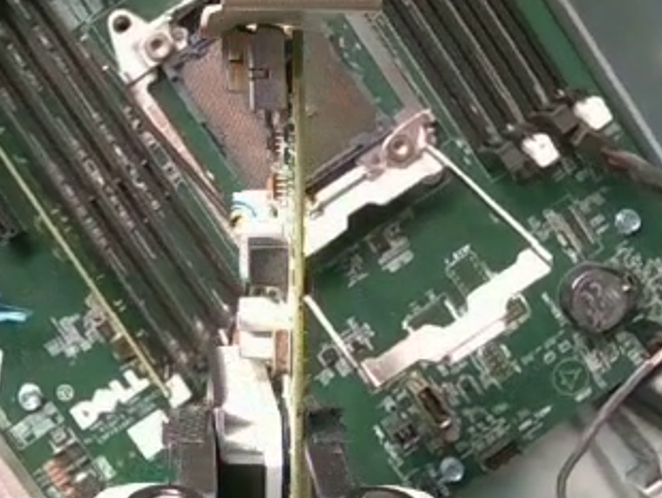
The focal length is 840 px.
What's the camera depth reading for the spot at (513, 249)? 29.0 cm.
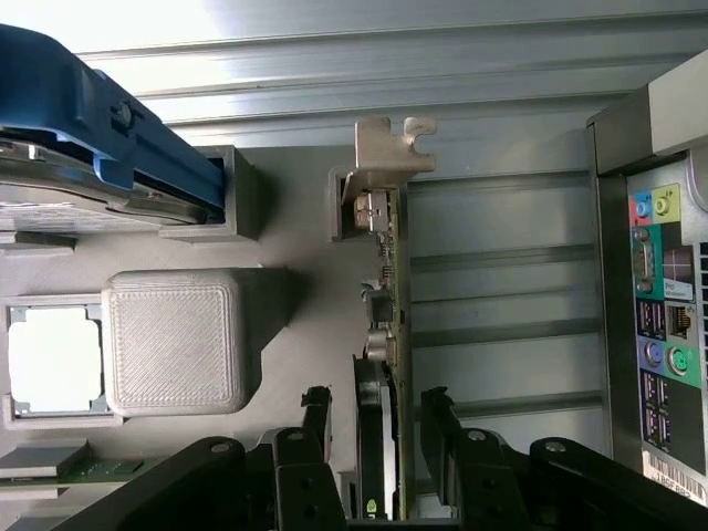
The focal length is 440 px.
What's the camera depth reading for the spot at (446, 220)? 23.0 cm.
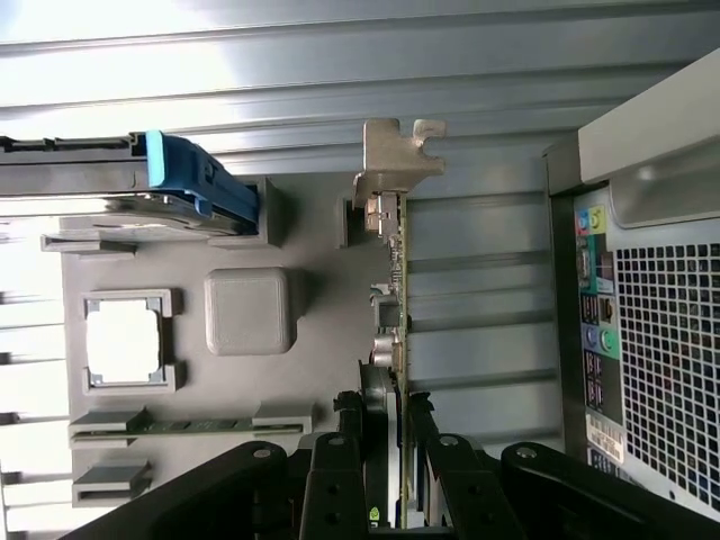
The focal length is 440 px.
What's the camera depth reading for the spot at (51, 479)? 29.5 cm.
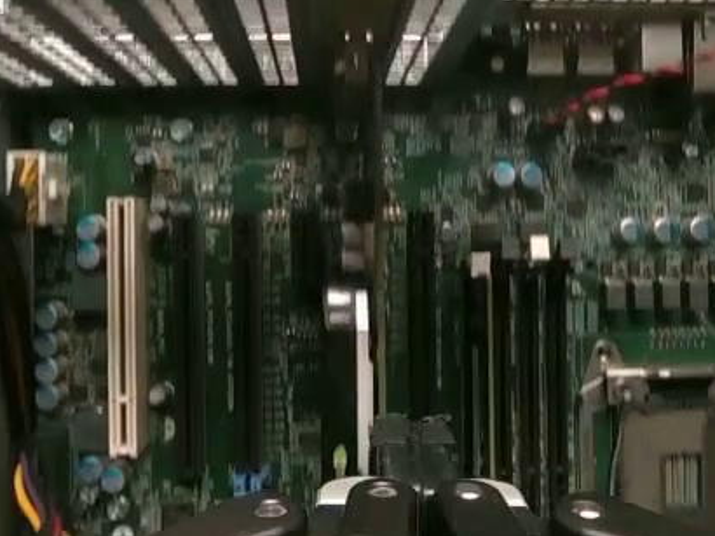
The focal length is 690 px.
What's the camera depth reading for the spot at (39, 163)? 21.8 cm.
